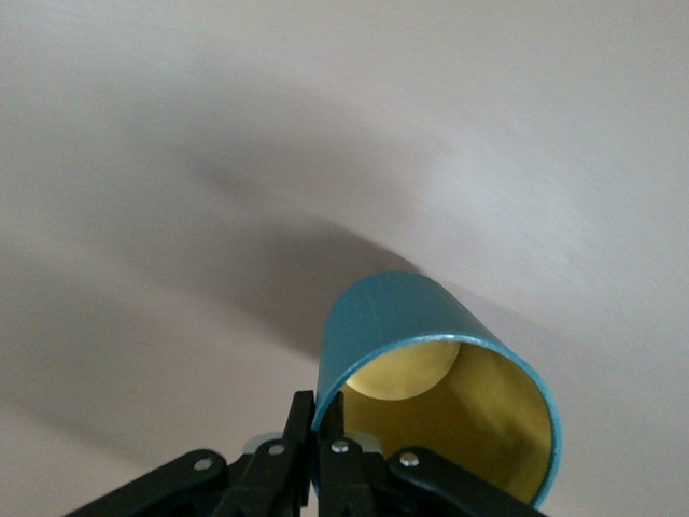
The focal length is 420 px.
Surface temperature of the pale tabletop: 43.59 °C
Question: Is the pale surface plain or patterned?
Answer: Plain, with no pattern

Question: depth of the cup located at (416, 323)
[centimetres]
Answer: 14

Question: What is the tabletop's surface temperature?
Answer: The tabletop's surface temperature is 43.59 °C.

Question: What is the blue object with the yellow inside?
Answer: It looks like a cup lying on its side.

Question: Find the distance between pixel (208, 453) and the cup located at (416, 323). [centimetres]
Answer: 7

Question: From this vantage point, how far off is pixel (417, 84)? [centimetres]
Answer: 23

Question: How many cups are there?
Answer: One

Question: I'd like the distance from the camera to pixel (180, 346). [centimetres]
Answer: 27

